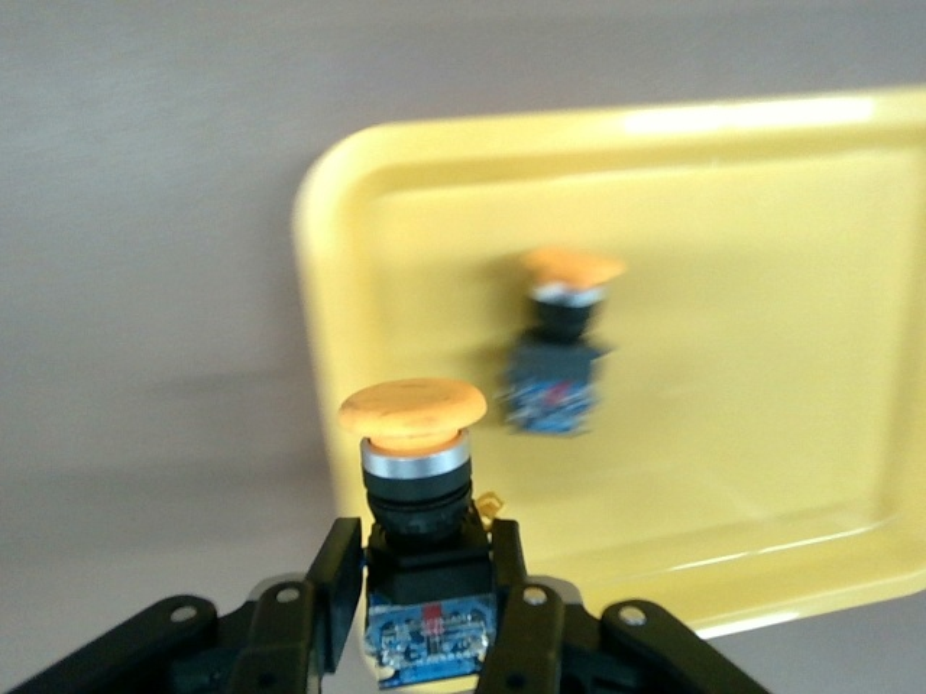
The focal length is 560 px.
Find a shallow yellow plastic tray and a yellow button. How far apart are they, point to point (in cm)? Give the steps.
Shallow yellow plastic tray: at (741, 490), depth ≈ 30.8 cm
Yellow button: at (413, 415), depth ≈ 13.6 cm
Difference across the image ≈ 17.7 cm
Depth difference = 30.8 - 13.6 = 17.2 cm
Total distance = √(difference across the image² + depth difference²) = √(17.7² + 17.2²) = 24.7 cm
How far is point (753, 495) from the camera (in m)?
0.31
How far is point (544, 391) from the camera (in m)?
0.24
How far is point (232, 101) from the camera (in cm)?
21.9
